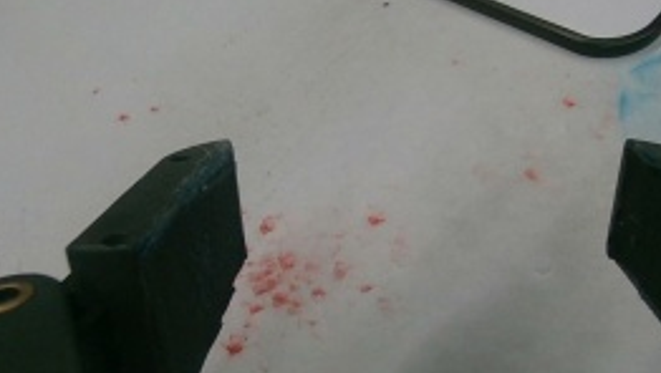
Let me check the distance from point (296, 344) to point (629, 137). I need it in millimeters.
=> approximately 108 millimeters
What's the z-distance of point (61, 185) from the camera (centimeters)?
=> approximately 19.8 centimeters
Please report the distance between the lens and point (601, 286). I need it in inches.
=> approximately 4.9 inches
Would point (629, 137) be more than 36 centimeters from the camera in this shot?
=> no
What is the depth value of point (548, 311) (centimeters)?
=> approximately 12.5 centimeters
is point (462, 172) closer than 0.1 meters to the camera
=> no
